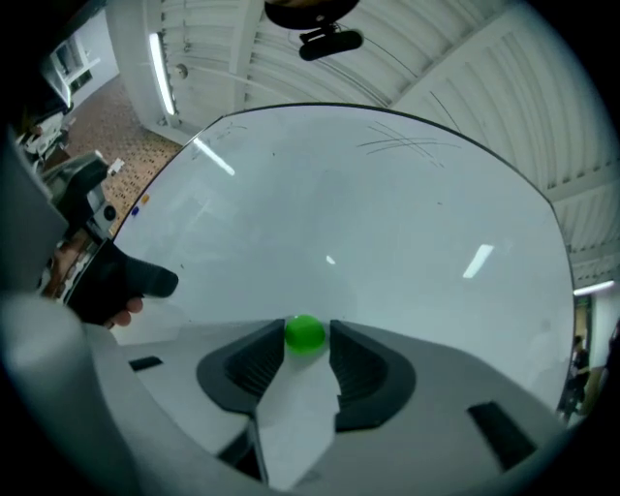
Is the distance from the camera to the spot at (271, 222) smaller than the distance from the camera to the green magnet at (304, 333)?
No
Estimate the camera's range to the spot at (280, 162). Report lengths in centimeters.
Around 20.2 cm
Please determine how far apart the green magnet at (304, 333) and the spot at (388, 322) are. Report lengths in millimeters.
Around 70 mm
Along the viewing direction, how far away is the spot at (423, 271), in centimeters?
Around 11.6 cm
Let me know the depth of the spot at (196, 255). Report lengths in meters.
Around 0.154 m
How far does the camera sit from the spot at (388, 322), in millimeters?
Around 105 mm
